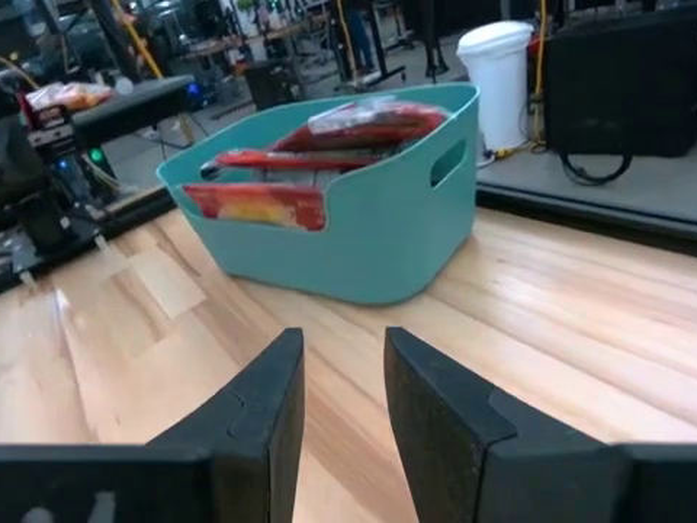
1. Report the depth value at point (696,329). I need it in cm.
28.7 centimetres
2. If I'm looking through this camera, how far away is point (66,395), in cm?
36.9 centimetres
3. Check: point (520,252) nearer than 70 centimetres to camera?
Yep
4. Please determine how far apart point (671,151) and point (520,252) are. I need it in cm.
205.9 centimetres
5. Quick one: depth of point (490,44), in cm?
231.4 centimetres
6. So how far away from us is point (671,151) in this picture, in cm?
203.1 centimetres
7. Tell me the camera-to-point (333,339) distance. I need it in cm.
35.6 centimetres
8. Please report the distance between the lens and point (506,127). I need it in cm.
251.6 centimetres
